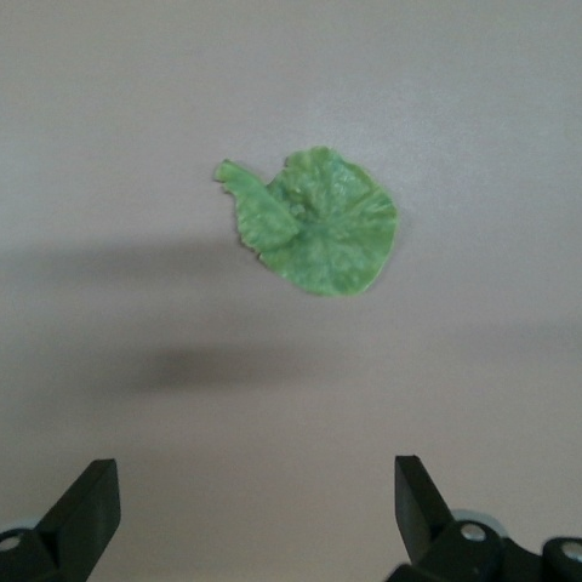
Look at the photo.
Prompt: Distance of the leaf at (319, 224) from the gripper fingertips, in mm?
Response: about 229 millimetres

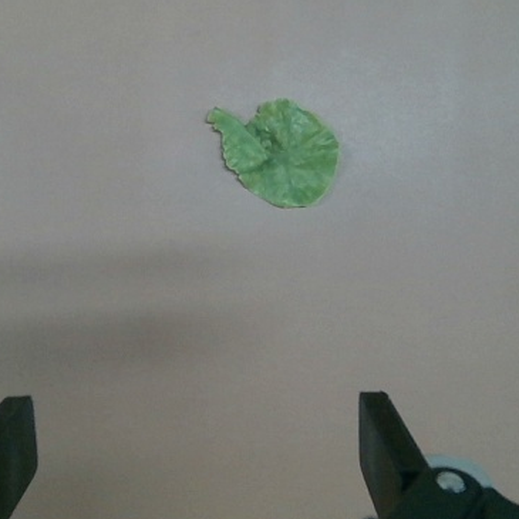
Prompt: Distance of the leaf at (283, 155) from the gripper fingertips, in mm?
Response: about 433 millimetres

